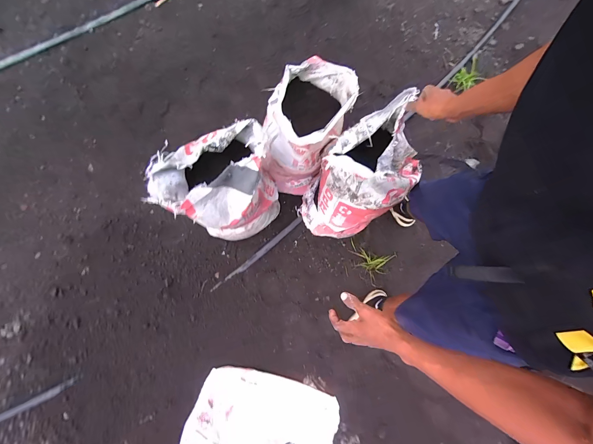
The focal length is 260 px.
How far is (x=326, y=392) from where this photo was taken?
1164 mm

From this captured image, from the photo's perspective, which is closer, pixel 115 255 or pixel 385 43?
pixel 115 255

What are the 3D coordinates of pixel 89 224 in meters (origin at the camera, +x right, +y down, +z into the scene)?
(-1.083, 0.012, 1.352)

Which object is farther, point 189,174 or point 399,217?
point 399,217

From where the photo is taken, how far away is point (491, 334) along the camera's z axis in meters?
0.510

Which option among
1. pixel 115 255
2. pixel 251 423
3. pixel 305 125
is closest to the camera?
pixel 305 125

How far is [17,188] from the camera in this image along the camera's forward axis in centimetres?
139.2

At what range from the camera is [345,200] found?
910 millimetres

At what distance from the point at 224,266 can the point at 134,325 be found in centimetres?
47.9

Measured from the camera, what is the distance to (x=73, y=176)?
141.3 cm

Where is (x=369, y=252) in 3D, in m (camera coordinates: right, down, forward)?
(0.356, 0.148, 1.302)

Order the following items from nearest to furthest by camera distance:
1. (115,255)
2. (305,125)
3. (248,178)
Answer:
1. (248,178)
2. (305,125)
3. (115,255)

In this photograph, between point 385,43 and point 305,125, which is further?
point 385,43

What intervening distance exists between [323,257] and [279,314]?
0.339 m

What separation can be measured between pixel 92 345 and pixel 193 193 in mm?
1050

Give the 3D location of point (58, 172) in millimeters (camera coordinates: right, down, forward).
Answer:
(-1318, -277, 1423)

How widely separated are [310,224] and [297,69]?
58.3 centimetres

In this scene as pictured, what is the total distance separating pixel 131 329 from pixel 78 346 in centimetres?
25.0

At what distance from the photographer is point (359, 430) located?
3.704 ft

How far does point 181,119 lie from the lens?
1.532 m

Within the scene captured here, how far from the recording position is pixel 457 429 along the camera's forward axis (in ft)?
3.663

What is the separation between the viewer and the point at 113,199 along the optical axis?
4.593ft

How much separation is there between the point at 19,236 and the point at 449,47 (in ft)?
8.597
